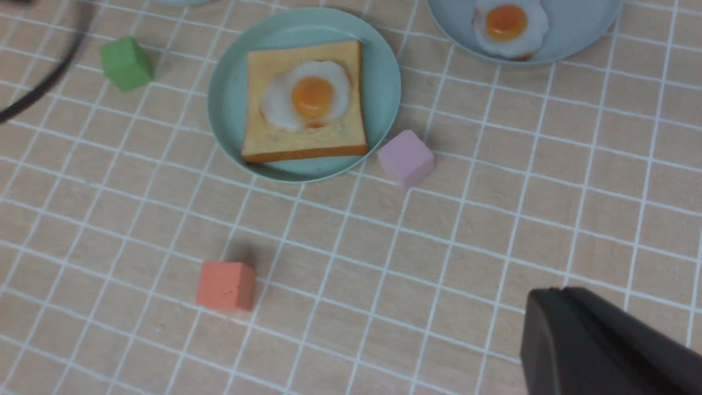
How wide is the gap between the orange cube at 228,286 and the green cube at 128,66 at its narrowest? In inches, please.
~8.4 inches.
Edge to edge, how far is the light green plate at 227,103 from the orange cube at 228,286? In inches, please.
~3.4 inches.
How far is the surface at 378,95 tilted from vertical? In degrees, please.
~76 deg.
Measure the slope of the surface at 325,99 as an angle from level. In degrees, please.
~7 deg.
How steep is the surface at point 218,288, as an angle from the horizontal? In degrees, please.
~2 deg.
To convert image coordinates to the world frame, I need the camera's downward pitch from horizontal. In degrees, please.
~70 deg.
